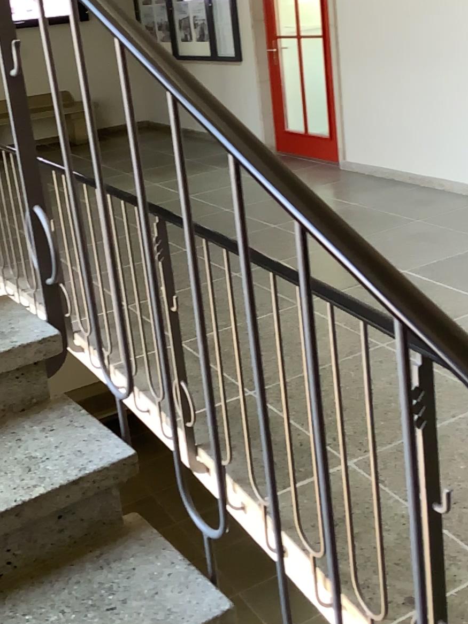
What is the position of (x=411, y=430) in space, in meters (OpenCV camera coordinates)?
(0.24, 0.16, 1.19)

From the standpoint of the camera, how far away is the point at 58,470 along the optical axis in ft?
5.32

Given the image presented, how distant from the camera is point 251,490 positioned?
2.80 m

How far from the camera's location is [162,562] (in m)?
1.59

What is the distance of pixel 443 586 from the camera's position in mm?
1871

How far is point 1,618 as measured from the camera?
1.48 metres

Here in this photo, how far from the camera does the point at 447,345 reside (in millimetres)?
946

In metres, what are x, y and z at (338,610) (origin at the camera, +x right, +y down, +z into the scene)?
(0.27, 0.77, 2.29)

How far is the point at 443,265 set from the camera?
455 cm

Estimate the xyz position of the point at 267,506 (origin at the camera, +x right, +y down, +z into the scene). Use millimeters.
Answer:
(101, 591, 2679)

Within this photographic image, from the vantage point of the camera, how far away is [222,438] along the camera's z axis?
2.82 metres

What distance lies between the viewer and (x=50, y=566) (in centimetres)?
160
